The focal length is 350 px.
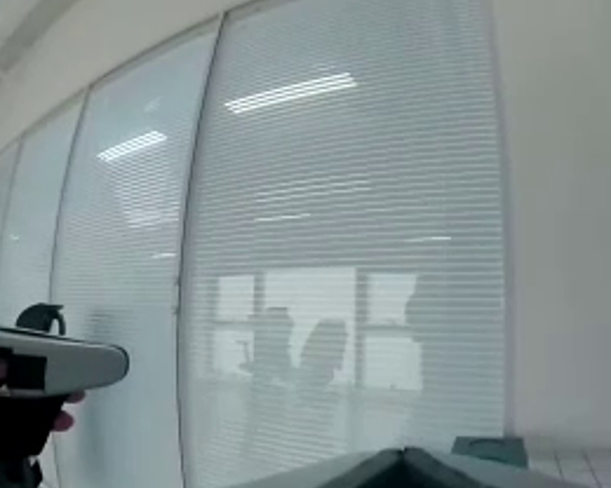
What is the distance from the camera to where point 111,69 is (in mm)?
1803

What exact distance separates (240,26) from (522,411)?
5.371ft

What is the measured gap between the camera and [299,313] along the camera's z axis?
0.983 metres

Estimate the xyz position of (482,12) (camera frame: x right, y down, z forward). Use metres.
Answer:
(0.481, -0.710, 0.879)

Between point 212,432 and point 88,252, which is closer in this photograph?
point 212,432

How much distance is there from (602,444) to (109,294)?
171.7 centimetres

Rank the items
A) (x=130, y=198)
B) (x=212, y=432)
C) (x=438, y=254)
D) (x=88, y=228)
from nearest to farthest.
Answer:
(x=438, y=254) < (x=212, y=432) < (x=130, y=198) < (x=88, y=228)

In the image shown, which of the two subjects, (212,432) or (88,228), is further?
(88,228)

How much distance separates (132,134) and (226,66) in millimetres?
523

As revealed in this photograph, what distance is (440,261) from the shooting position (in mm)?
814

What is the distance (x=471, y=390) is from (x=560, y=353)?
8.94 inches

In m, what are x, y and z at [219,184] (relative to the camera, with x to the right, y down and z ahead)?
(-0.288, -0.200, 1.222)

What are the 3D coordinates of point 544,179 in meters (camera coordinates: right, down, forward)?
(0.550, -0.168, 0.709)

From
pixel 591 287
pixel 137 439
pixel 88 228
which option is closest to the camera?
pixel 591 287

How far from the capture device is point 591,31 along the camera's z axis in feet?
2.285

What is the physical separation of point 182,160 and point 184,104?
25.4 cm

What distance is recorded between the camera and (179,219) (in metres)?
1.269

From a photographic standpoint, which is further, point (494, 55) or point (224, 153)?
point (224, 153)

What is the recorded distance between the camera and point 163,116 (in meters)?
1.455

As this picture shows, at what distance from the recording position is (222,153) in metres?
1.247

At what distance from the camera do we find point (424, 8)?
3.215 feet

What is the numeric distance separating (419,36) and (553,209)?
2.173ft

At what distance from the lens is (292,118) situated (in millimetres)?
1122
